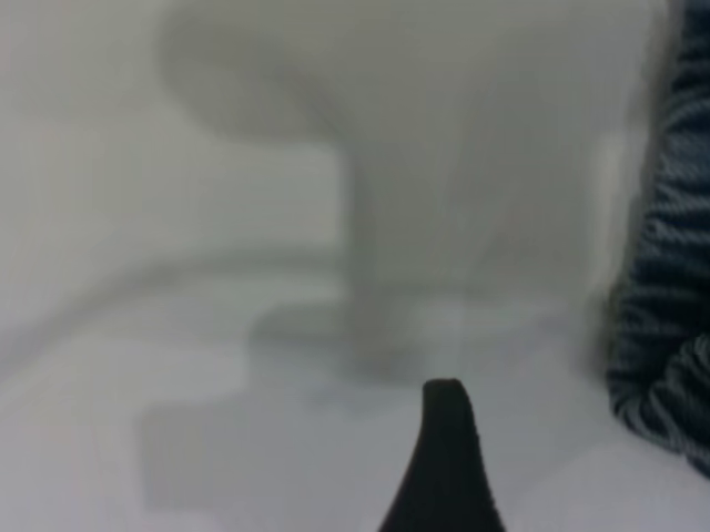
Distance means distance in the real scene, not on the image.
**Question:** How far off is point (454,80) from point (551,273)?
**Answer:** 5.1 centimeters

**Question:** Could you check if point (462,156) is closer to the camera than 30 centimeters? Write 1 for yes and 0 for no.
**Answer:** 1

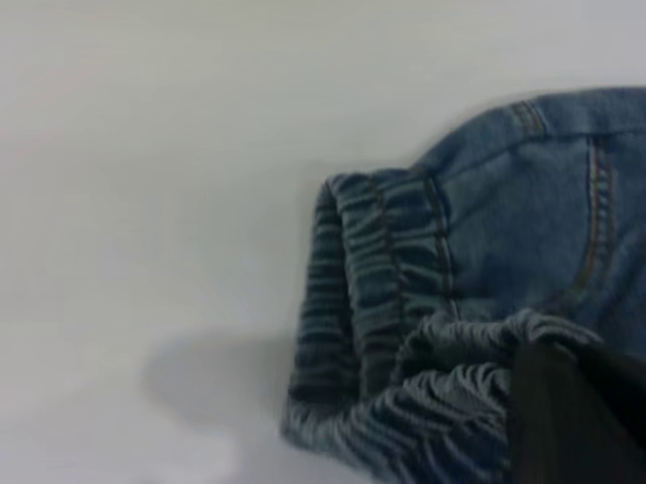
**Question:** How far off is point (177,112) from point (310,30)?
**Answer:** 10.3 centimeters

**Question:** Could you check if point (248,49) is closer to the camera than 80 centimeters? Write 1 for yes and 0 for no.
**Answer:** 1

